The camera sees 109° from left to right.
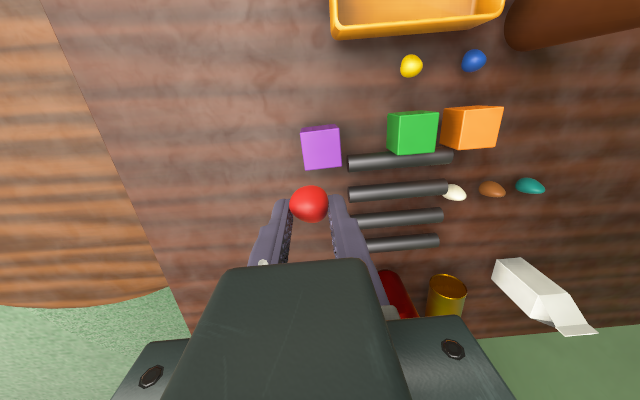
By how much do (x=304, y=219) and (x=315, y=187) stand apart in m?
0.022

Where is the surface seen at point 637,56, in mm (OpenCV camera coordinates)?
(428, -193, 312)

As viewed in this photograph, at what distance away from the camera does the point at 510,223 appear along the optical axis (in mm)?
412

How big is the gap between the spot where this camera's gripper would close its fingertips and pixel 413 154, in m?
0.226

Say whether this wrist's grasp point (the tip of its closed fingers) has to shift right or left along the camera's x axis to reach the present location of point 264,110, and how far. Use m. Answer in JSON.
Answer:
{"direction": "left", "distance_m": 0.070}

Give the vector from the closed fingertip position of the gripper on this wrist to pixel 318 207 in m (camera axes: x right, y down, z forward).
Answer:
(0.006, 0.000, -0.026)

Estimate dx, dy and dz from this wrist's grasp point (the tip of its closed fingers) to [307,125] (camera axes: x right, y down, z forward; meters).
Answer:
(-0.011, -0.111, 0.162)

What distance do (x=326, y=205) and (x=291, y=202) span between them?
0.073 ft

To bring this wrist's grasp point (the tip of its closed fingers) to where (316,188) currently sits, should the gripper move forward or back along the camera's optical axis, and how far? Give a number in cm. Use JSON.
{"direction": "back", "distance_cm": 1.9}

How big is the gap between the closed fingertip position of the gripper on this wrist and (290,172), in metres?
0.199

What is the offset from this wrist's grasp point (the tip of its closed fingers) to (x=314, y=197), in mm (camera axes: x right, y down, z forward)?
(4, -7, -24)

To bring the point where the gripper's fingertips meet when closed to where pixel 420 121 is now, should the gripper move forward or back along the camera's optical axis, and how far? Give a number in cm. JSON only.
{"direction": "forward", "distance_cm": 11.8}

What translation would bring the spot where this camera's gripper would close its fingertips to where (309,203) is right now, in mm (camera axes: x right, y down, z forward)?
(1, -3, -27)

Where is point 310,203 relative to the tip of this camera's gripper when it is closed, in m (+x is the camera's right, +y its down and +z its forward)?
(0.001, -0.003, -0.026)

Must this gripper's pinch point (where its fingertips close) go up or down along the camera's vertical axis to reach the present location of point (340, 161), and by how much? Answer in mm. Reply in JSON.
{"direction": "up", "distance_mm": 55}

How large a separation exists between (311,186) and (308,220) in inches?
0.87

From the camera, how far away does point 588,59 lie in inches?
12.24

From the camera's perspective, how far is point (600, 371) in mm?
943

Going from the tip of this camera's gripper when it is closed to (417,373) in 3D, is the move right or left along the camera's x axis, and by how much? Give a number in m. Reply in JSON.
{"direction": "right", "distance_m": 0.027}

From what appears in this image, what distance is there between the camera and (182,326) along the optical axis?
1553 millimetres
